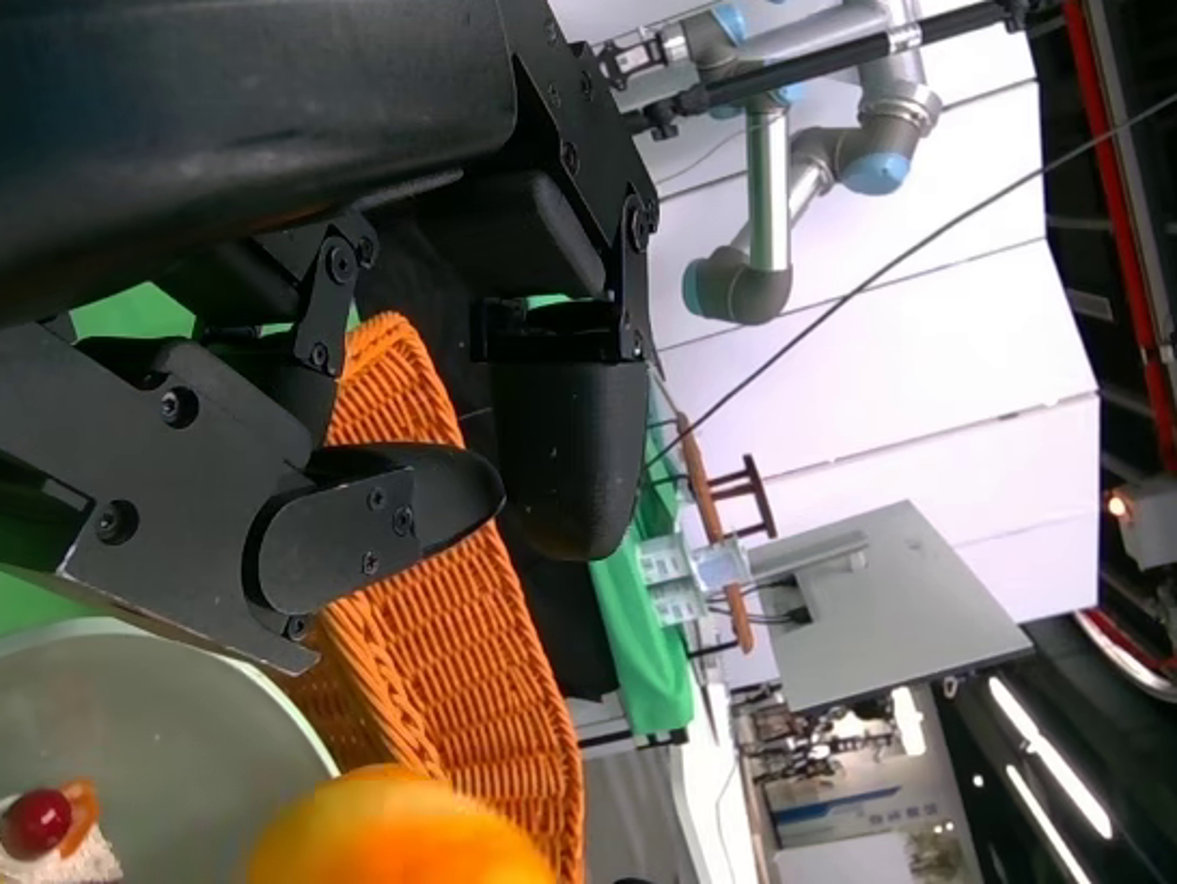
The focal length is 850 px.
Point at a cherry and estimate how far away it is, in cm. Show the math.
Location: (35, 824)
Edge pixels: (15, 802), (57, 844)
Apparent size = sqrt((57 - 15)**2 + (844 - 802)**2) = 59 px
Real size ~ 1.4 cm
Distance = focal length * real size / apparent size = 850 * 1.4 / 59 = 20.2 cm
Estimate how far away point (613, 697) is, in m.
0.98
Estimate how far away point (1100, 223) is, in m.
4.38
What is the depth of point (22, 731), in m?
0.18
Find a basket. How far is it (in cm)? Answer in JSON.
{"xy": [432, 680], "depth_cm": 46.0}
